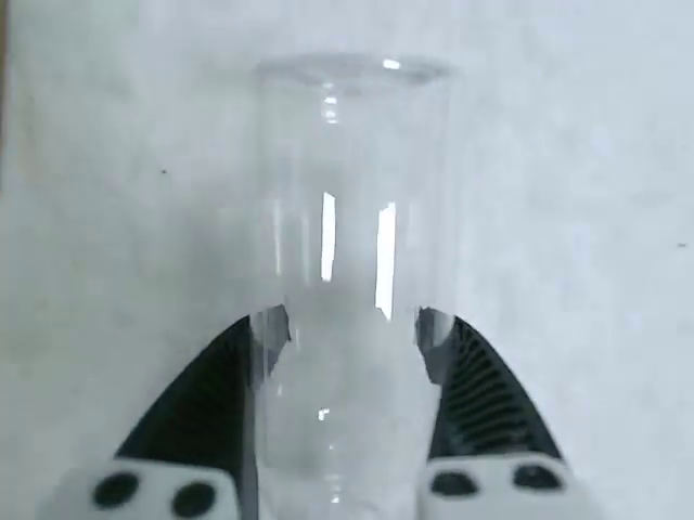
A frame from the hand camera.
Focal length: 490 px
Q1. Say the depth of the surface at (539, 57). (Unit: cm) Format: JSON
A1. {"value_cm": 15}

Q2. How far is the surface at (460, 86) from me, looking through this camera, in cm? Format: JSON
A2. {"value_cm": 14}

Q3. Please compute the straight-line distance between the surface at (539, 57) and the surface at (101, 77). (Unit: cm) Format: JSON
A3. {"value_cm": 12}

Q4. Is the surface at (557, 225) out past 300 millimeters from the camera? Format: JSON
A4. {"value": false}

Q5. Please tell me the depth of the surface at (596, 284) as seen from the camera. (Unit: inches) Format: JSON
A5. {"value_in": 6}

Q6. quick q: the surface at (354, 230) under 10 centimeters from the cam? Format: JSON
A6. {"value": false}

